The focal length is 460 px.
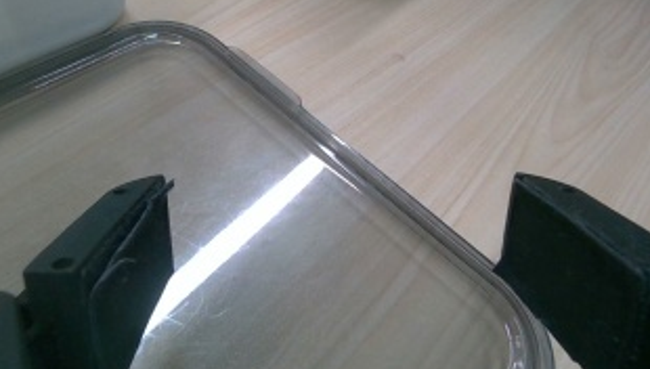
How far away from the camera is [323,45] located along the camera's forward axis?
21.6cm

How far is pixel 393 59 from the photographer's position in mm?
222

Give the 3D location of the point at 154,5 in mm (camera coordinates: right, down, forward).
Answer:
(-80, -83, 204)

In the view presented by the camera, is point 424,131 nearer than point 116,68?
No

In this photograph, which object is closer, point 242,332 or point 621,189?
point 242,332

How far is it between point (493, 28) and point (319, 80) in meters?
0.117

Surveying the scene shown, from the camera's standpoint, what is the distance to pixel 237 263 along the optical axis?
145mm

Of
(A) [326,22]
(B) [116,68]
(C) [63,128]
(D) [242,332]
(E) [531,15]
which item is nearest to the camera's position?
(D) [242,332]

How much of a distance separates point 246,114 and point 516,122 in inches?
4.98

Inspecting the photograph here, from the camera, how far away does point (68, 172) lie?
148mm

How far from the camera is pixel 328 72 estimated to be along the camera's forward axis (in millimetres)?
206

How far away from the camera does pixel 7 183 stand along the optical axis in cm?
14.0

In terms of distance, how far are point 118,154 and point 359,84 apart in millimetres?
107

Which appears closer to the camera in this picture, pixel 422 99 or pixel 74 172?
pixel 74 172

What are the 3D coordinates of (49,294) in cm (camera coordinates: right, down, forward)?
(-3.9, 1.6, 6.3)

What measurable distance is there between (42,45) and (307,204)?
0.116 meters

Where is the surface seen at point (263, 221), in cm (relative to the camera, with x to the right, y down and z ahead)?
(-2.2, 1.3, 15.6)

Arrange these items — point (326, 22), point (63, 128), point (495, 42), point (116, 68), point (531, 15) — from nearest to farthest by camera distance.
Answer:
1. point (63, 128)
2. point (116, 68)
3. point (326, 22)
4. point (495, 42)
5. point (531, 15)

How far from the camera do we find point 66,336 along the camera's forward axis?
6.4 cm

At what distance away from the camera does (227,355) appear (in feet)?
0.426

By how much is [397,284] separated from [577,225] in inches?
3.49

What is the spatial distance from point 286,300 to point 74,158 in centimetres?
8.7

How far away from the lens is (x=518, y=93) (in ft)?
0.753
